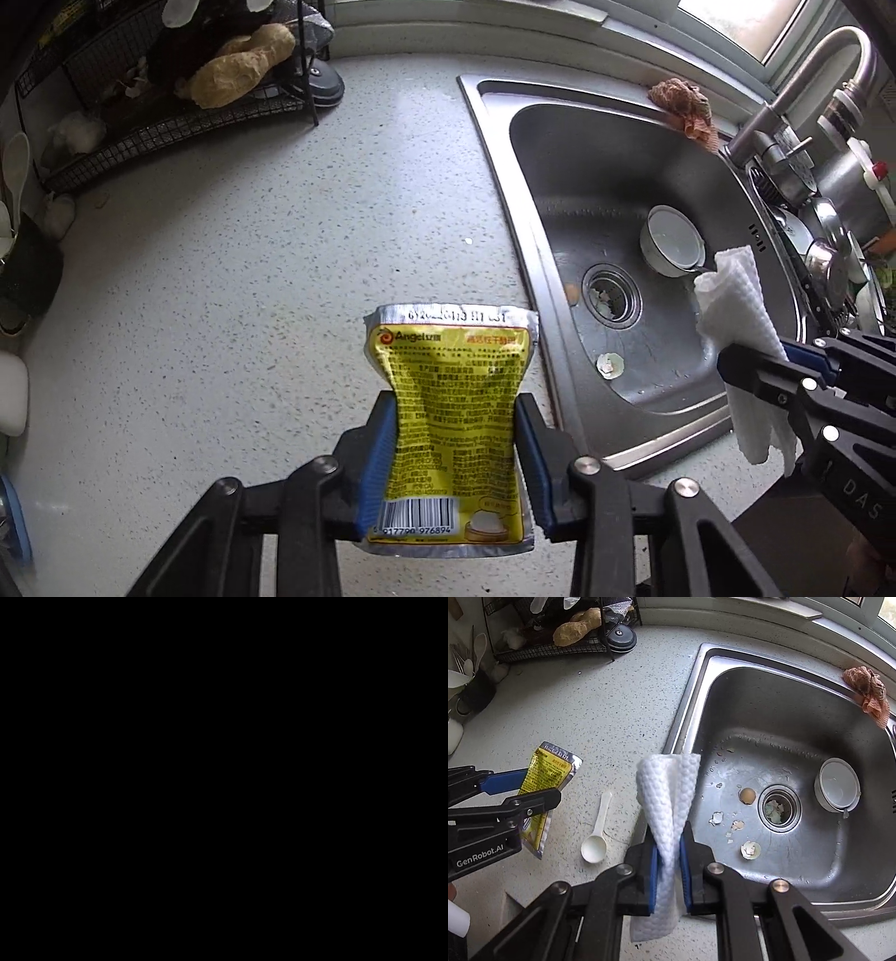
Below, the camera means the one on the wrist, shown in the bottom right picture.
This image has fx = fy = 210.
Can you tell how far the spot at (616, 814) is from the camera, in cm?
21.9 cm
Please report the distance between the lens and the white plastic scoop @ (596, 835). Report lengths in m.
0.201 m
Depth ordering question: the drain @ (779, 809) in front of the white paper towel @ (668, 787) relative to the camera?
no
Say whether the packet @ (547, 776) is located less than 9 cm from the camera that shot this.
no
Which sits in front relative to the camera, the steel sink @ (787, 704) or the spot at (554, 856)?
the spot at (554, 856)
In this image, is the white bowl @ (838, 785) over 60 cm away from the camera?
no
